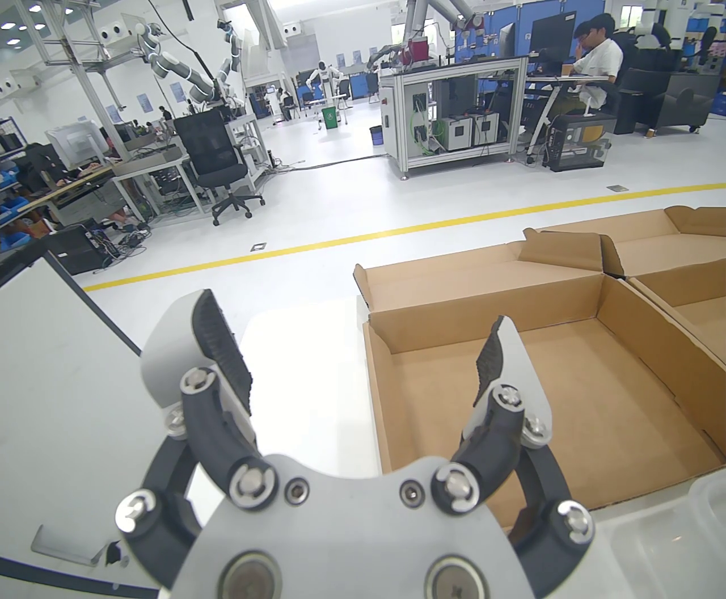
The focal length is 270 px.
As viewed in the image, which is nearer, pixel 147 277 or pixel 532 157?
pixel 147 277

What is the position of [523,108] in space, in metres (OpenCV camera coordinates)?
(1.830, -2.110, 2.777)

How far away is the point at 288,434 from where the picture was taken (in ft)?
1.04

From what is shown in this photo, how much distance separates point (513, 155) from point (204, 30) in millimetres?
4266

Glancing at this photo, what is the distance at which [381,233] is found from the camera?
2.17m

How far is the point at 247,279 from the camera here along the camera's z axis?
79.02 inches

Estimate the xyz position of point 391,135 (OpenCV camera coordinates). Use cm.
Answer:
(41.6, -187.3, 297.0)

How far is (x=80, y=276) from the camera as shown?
2.65 meters

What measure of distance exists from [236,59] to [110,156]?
2111 millimetres

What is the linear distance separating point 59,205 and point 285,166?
272.1 centimetres

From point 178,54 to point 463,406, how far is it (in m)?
4.85

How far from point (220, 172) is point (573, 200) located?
323.7 cm

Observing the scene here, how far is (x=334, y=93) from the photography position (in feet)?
18.29

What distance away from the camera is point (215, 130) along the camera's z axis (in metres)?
2.70

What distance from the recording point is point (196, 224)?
302.5cm

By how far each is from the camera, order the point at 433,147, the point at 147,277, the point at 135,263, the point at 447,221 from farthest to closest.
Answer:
the point at 433,147
the point at 135,263
the point at 147,277
the point at 447,221

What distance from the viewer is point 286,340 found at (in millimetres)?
436

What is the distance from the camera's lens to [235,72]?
376.4cm

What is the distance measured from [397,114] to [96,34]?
12.785 feet

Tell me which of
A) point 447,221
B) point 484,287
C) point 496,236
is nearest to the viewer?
point 484,287

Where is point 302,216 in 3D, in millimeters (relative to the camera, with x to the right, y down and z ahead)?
(-507, -861, 2676)

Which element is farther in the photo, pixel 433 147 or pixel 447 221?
pixel 433 147

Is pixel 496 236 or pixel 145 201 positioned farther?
pixel 145 201
